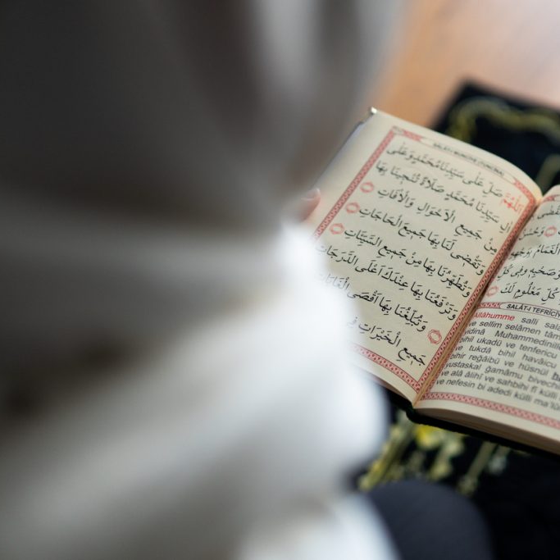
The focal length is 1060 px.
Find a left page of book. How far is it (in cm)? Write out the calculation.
Location: (413, 240)
Opposite edges: (393, 389), (431, 132)
Size in the image = √((431 - 393)² + (389 - 132)²) = 260 px
Physical size ≈ 15.4 cm
Distance = focal length × physical size / size in the image = 1060 × 15.4 / 260 = 62.8 cm
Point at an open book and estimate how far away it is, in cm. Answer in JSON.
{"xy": [510, 285], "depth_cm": 60.8}
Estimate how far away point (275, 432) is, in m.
0.40
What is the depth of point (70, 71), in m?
0.32
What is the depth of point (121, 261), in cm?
35.2
